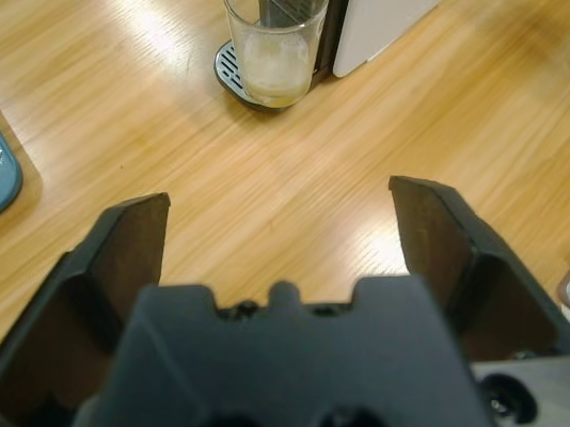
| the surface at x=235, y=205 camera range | 0.281 metres. |
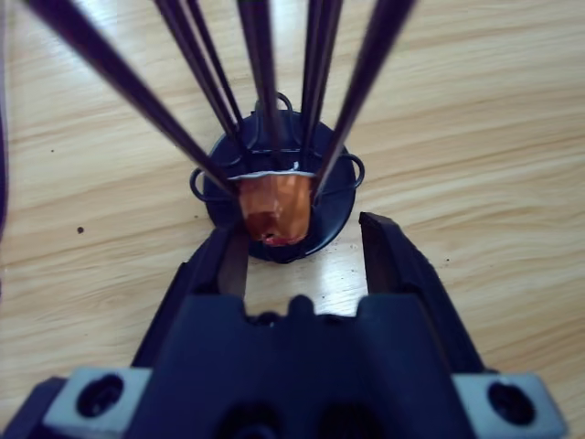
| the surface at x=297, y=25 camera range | 0.211 metres. |
